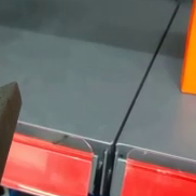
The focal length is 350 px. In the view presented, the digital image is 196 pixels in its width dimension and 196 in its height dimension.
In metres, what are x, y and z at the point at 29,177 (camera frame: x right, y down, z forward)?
(-0.049, 0.058, 0.262)

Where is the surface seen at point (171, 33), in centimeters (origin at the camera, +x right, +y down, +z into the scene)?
(7.9, -6.8, 36.9)

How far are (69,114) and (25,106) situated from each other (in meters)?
0.036

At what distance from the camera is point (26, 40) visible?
363 millimetres

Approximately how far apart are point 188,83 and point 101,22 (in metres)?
0.154

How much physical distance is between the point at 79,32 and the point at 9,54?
77 millimetres

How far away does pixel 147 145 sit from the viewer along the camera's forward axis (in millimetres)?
237

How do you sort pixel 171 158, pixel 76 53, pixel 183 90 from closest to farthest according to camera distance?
pixel 171 158, pixel 183 90, pixel 76 53

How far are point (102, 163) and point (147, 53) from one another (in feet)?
0.446

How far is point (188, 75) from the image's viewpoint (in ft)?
0.891

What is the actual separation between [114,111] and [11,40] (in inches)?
6.01

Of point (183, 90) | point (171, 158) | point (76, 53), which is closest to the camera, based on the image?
point (171, 158)

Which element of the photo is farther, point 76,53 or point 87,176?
point 76,53

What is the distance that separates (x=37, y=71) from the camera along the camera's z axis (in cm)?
31.4

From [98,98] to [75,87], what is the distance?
0.077 feet

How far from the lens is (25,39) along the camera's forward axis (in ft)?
1.190

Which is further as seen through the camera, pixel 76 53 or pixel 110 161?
pixel 76 53

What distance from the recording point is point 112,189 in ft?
0.792

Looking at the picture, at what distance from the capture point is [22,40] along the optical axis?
363mm

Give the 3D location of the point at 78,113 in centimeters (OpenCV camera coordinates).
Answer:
(-1.4, 1.2, 26.8)

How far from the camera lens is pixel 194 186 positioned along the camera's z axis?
0.221 metres

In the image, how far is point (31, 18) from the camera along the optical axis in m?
0.402
